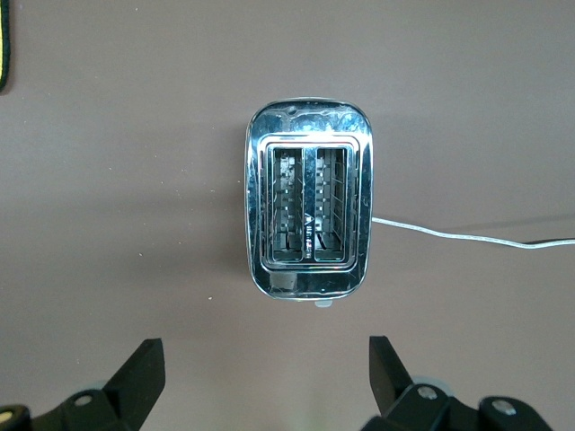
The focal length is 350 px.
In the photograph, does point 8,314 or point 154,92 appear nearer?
point 154,92

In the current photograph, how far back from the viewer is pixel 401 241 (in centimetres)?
61.3

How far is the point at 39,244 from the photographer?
1.974 feet

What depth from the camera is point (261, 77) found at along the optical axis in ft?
1.828

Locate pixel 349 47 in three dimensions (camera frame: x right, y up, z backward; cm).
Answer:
(9.4, 27.0, -55.0)

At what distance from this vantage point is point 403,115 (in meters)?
0.571

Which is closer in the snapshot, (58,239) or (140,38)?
(140,38)

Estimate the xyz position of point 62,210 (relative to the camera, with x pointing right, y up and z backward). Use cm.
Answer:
(-39.0, 1.1, -59.2)

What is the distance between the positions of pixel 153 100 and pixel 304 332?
1.583ft

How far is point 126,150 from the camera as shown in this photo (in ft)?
1.889

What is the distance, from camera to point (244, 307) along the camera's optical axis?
633 mm

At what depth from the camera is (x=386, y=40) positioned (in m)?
0.548

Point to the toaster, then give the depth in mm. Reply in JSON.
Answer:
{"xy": [308, 211], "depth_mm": 427}

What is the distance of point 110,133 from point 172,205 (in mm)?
155

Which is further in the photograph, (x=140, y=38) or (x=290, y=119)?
(x=140, y=38)

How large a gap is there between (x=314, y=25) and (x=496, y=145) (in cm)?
36.0

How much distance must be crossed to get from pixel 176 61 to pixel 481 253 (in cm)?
61.4

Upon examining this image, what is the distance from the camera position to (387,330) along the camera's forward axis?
0.646 metres
